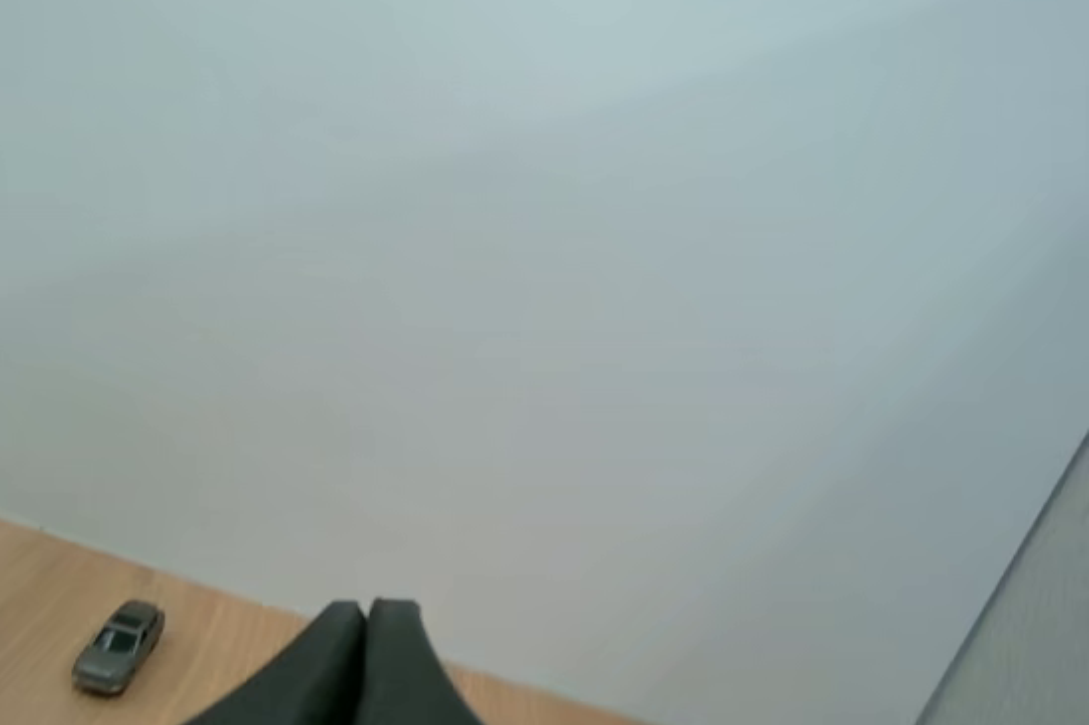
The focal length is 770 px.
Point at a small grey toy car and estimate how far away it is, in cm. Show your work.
Position in the image: (106, 664)
Edge pixels: (87, 691), (152, 605)
Size in the image = sqrt((152 - 87)**2 + (691 - 605)**2) = 108 px
Actual size ~ 5.6 cm
Depth = focal length * actual size / size in the image = 770 * 5.6 / 108 = 39.9 cm
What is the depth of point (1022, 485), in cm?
49.8
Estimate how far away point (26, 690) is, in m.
0.36
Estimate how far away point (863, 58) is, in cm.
42.5
